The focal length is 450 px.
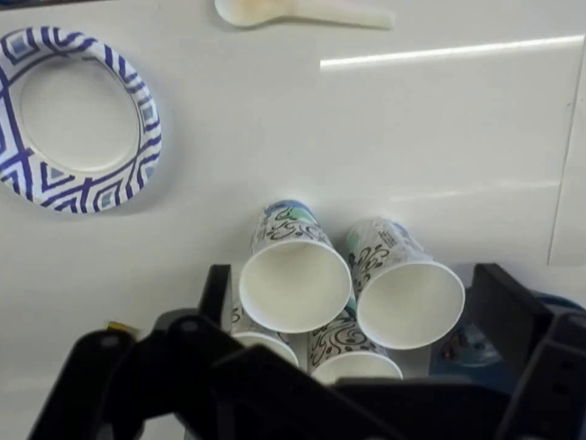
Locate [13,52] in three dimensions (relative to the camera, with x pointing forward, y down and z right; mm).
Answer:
(345, -133, -221)

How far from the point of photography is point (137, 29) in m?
0.355

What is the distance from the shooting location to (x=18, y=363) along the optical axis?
49.4cm

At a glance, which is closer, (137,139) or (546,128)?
(137,139)

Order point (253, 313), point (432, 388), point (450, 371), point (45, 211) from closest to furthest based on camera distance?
point (432, 388) → point (253, 313) → point (45, 211) → point (450, 371)

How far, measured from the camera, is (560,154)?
43.5 cm

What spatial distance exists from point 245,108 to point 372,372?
0.826 ft

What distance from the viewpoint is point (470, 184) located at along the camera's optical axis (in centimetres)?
44.1

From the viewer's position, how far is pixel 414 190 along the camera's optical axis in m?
0.439

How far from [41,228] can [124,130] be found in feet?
0.439

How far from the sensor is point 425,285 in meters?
0.370

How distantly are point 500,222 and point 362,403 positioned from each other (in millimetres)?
426

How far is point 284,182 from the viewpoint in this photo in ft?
1.391

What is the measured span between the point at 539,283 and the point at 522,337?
16.72 inches

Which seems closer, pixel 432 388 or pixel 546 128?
pixel 432 388

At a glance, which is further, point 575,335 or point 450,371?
point 450,371

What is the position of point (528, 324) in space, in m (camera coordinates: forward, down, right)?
(0.130, 0.029, 0.066)

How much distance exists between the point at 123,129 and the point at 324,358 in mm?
265

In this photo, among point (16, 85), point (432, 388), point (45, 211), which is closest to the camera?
point (432, 388)

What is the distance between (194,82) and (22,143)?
0.520 ft

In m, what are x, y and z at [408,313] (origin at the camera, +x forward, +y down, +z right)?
(0.379, 0.078, 0.096)

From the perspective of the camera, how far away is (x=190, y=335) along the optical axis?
0.360ft

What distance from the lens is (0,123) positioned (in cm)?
36.3
